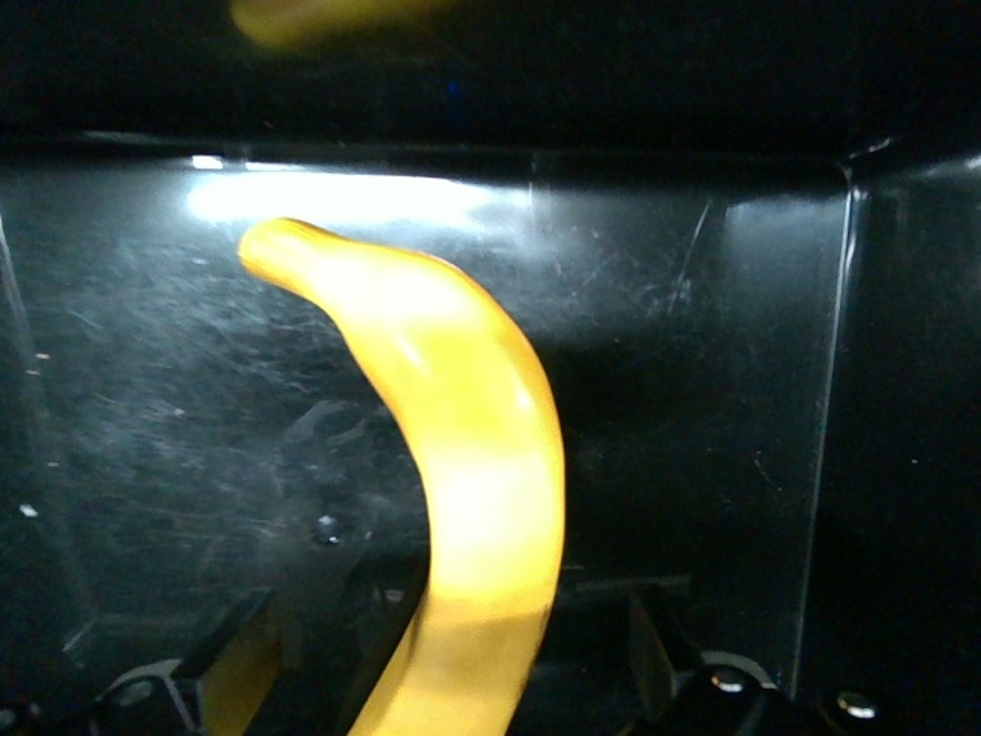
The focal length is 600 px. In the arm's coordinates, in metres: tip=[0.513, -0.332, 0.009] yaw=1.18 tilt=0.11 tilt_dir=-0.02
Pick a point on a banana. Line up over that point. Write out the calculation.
Banana: pixel (457, 374)
Where the gripper would land: (458, 599)
Offset right in the image ≈ 0.003 m
Offset up in the image ≈ 0.067 m
Image right, in the arm's axes = (cos(yaw), sin(yaw)) = (cos(1.18), sin(1.18)) = (0.381, 0.925)
Image up, in the arm's axes = (-sin(yaw), cos(yaw)) = (-0.925, 0.381)
Move = offset right × image right + offset up × image up = 0.003 × (0.381, 0.925) + 0.067 × (-0.925, 0.381) = (-0.061, 0.028) m
Target = tip + move = (0.513, -0.332) + (-0.061, 0.028) = (0.452, -0.304) m
Length of the move = √((-0.061)² + 0.028²) = 0.067 m
Lined up already (within 0.02 m)? 0.067 ≥ 0.02, so no
